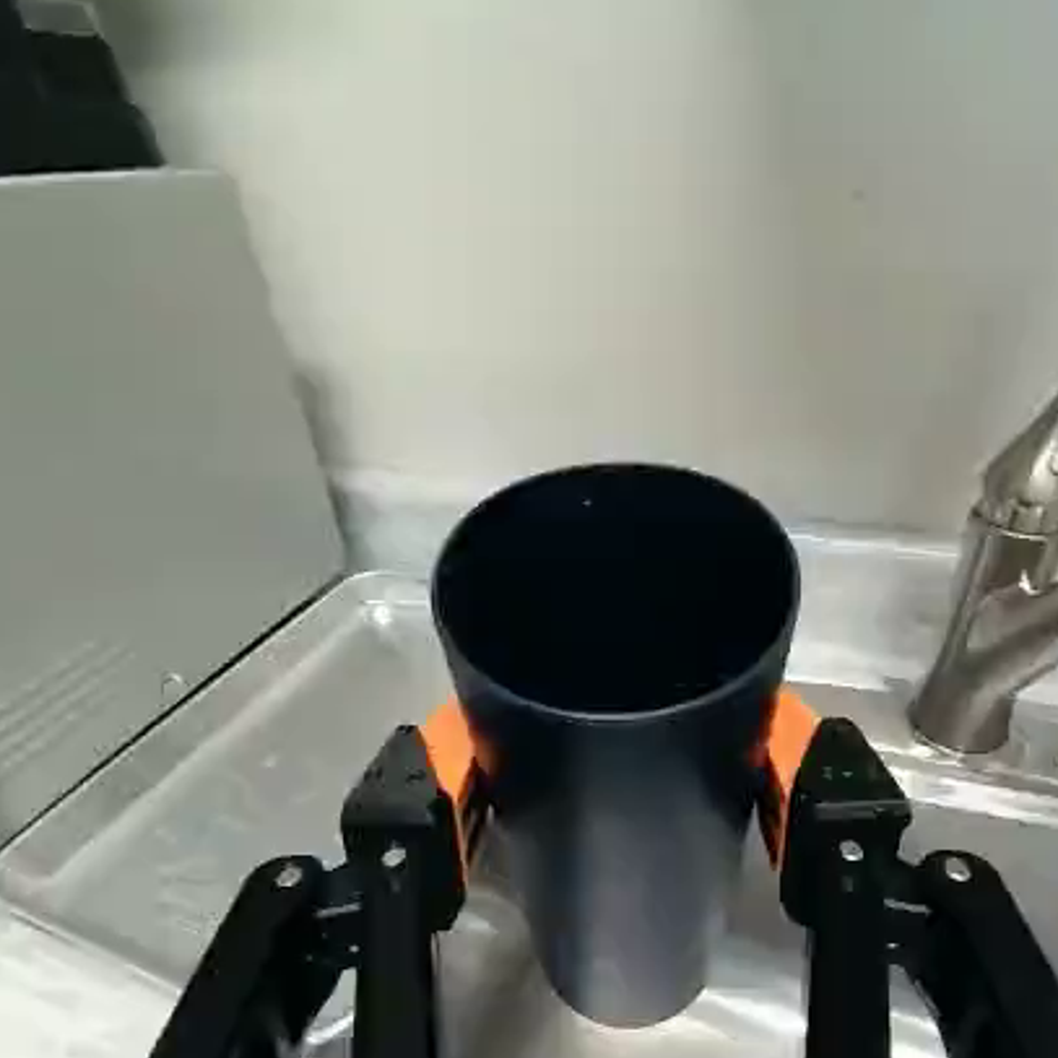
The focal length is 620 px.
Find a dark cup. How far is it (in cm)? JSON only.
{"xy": [612, 599], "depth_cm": 18.1}
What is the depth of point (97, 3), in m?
0.42
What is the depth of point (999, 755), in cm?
37.1
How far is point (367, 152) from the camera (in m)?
0.42
